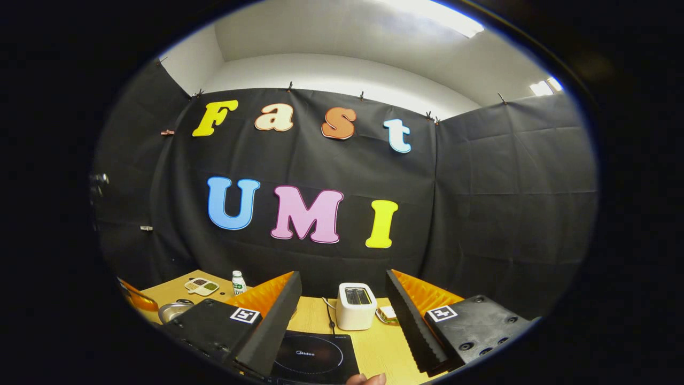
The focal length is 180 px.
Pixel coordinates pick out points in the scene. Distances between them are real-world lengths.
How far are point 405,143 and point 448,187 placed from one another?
1.477 feet

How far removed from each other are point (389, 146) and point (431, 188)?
0.425m

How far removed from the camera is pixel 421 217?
3.323 feet

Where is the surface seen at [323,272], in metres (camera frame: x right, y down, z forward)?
(-0.107, 0.481, 0.869)

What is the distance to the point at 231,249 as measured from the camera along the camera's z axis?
791 mm

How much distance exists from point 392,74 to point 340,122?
3.884 feet

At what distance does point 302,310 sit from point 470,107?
2.828 meters

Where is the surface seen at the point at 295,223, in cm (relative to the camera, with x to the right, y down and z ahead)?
(-25.1, 16.0, 88.3)

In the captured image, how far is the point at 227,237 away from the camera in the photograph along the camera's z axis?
2.612 feet

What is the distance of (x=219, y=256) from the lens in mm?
765

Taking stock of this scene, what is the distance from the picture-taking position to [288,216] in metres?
0.882

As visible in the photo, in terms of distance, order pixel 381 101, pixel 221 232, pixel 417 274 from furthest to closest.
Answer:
pixel 381 101 → pixel 417 274 → pixel 221 232

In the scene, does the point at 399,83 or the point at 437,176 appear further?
the point at 399,83

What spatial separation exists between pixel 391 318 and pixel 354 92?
1766 millimetres

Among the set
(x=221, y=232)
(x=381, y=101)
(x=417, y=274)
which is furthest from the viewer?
(x=381, y=101)

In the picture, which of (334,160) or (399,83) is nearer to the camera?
(334,160)

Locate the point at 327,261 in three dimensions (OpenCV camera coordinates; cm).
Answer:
(-8.2, 40.1, 88.3)

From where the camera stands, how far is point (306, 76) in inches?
43.47

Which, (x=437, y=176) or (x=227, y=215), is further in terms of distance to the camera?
(x=437, y=176)

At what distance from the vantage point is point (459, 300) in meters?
0.072

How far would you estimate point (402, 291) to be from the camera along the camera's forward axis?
0.099m

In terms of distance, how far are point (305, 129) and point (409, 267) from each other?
1185 mm

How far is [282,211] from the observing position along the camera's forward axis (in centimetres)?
87.9
